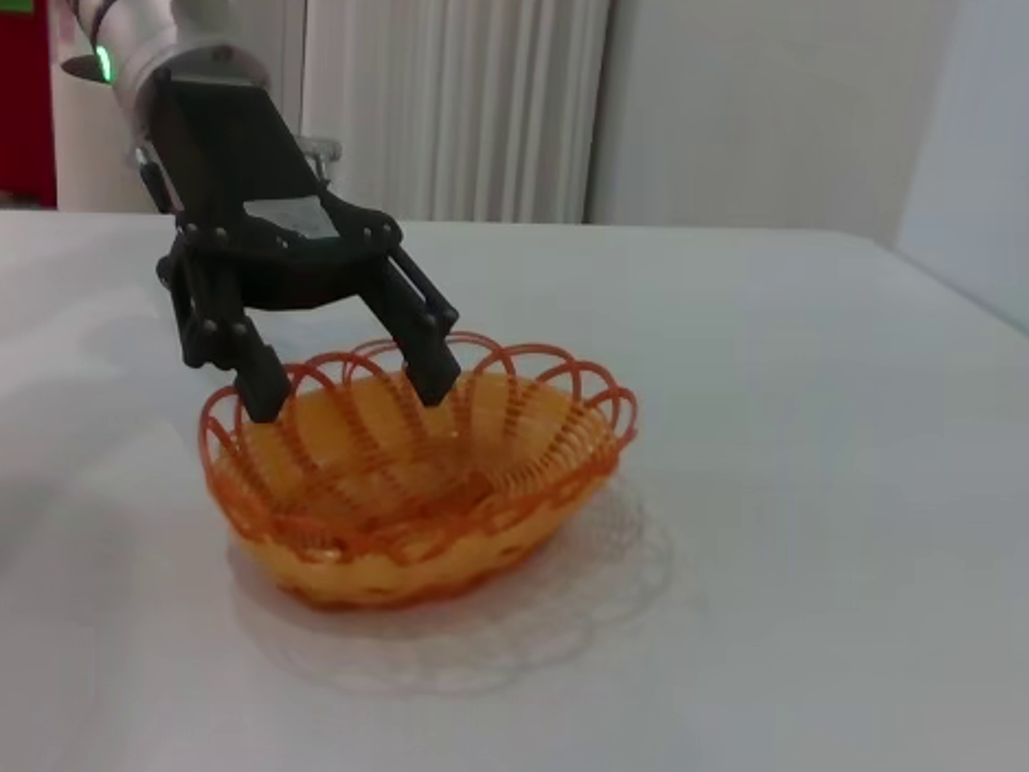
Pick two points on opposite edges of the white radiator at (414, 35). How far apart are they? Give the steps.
Real size: about 38.9 cm
Edge pixels: (306, 31), (604, 44)
Apparent size = sqrt((604 - 306)^2 + (44 - 31)^2) = 298 px
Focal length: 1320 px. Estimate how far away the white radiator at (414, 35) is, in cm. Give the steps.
Depth = focal length * real size / apparent size = 1320 * 38.9 / 298 = 172.3 cm
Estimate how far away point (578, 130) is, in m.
1.631
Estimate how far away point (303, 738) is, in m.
0.374
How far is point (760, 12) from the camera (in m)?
1.128
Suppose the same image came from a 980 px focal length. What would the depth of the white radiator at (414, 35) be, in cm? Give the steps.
Depth = focal length * real size / apparent size = 980 * 38.9 / 298 = 127.9 cm
